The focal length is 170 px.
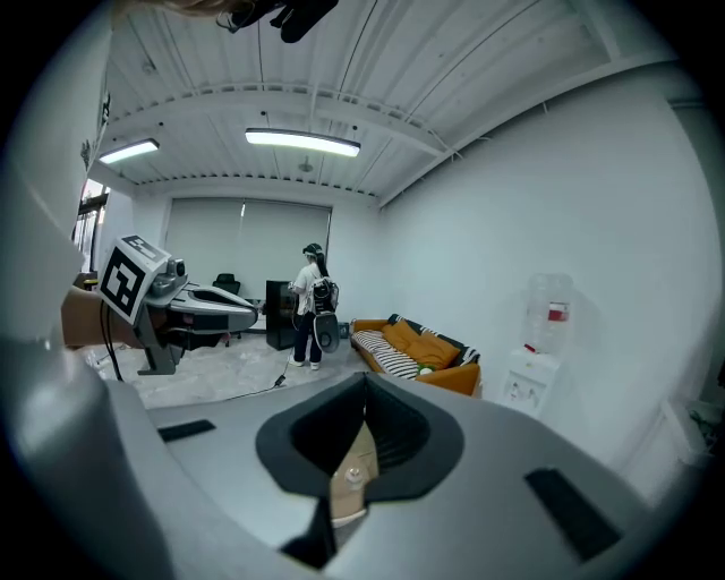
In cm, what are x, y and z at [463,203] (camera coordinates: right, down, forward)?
(110.6, -96.6, 161.8)

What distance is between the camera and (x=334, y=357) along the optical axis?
2.552 metres

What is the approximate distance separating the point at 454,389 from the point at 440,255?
148.5cm

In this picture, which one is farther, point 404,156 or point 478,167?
point 404,156

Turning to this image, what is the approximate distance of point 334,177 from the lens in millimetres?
2836

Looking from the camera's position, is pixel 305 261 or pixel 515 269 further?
pixel 305 261

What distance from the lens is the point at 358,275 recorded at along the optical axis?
3598 millimetres

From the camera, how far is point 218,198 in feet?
8.863

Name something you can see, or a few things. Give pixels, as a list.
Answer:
- small container [355, 476]

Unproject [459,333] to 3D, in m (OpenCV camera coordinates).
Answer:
(1.006, 0.456, 1.642)

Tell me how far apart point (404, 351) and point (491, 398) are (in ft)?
3.430

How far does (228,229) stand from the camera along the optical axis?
285.8cm

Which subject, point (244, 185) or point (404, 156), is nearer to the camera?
point (404, 156)

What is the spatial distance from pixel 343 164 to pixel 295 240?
69.35 inches

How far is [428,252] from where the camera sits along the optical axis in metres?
2.194

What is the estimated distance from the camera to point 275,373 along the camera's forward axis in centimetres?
192.0

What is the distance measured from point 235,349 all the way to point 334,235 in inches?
109.87

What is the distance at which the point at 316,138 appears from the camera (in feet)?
4.525
